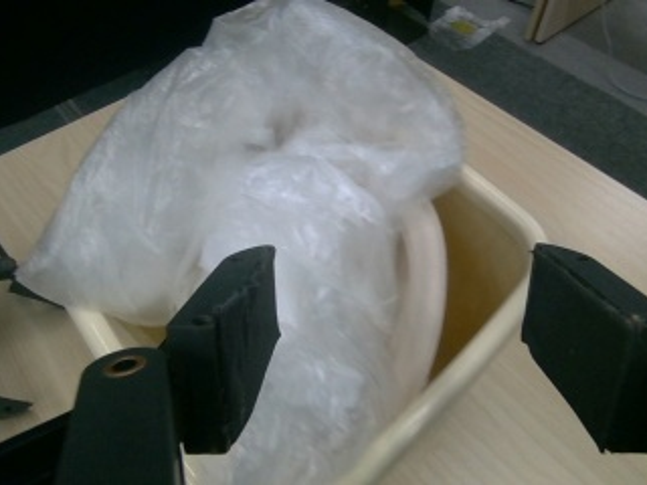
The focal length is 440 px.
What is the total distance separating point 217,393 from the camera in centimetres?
7.1

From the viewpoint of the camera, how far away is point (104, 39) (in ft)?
4.099

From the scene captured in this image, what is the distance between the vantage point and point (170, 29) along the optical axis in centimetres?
133.1

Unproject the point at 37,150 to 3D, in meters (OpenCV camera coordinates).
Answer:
(-0.262, -0.085, 0.427)

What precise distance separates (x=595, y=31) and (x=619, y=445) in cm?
192.4

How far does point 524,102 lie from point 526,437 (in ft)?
4.328

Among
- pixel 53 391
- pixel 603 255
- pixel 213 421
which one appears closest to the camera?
pixel 213 421

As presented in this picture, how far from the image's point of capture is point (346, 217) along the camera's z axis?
172 millimetres

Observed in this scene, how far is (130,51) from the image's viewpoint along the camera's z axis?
4.308 feet

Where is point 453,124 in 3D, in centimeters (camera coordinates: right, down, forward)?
(5.7, -5.1, 18.6)

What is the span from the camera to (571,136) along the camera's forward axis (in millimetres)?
1250

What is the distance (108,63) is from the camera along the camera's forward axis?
1.306 metres

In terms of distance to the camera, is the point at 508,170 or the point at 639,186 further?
the point at 639,186

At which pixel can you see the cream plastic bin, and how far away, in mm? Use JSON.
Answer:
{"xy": [484, 304], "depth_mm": 213}

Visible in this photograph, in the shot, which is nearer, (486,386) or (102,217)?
(102,217)

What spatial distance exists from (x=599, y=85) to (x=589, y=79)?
0.040 metres

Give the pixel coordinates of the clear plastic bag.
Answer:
(267, 172)

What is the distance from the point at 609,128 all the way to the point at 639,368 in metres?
1.499

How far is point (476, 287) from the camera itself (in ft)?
0.698
